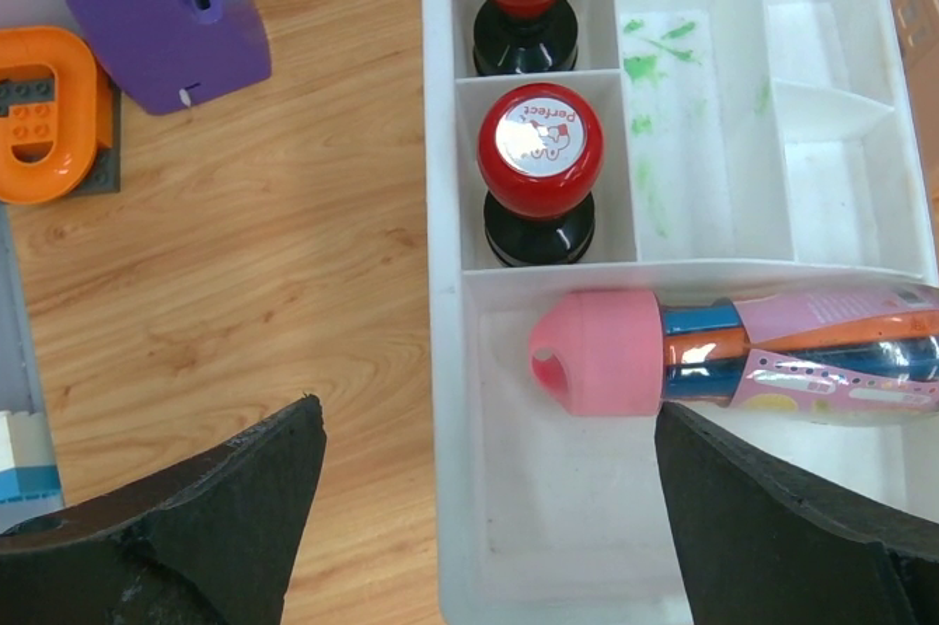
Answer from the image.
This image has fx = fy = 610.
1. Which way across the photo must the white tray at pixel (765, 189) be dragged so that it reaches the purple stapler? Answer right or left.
Left
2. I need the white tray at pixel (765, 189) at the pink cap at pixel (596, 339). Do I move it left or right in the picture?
Left
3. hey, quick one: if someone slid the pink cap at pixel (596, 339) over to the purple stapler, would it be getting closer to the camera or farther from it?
Farther
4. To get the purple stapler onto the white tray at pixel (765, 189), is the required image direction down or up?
Down
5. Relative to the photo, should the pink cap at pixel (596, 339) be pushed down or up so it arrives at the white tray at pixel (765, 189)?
Up
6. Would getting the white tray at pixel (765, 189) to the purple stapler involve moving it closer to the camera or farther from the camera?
Farther
